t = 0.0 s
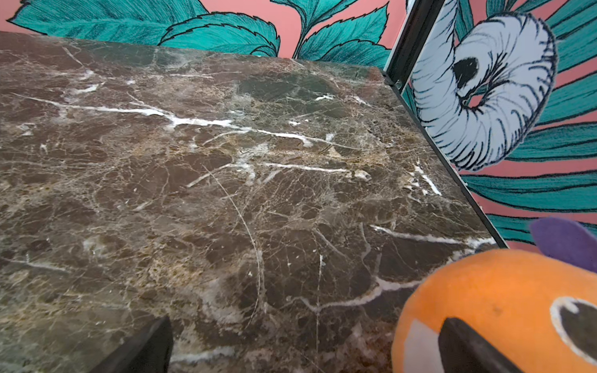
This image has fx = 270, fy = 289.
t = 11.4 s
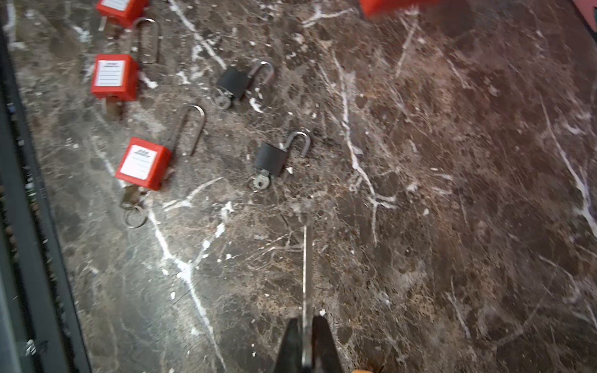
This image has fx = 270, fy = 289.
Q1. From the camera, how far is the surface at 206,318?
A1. approx. 28.6 cm

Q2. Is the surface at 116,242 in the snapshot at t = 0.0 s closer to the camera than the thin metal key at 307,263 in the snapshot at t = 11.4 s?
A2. yep

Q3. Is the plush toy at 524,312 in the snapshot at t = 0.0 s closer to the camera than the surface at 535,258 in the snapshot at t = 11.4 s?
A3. yep

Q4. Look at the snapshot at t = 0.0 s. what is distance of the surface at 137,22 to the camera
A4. approx. 36.4 cm

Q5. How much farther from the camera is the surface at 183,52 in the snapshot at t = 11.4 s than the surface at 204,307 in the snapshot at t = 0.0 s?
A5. 16.5 cm

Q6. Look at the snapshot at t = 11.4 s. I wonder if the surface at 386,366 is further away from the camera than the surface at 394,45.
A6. nope

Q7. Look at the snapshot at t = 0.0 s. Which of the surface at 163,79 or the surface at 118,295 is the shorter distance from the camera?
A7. the surface at 118,295

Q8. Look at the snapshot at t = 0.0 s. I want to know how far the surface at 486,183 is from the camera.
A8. approx. 32.5 cm

